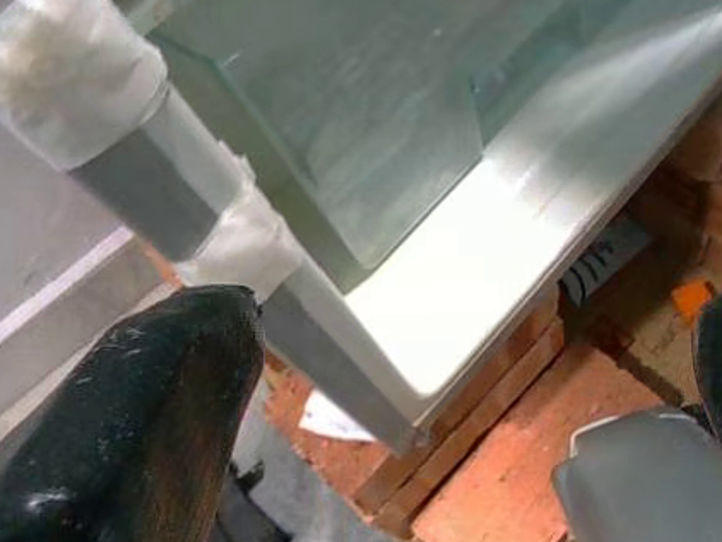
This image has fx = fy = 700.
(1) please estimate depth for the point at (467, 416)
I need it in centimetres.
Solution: 53.2 centimetres
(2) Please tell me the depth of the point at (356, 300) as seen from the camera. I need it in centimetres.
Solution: 43.9 centimetres
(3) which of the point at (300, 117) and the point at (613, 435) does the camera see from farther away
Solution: the point at (300, 117)
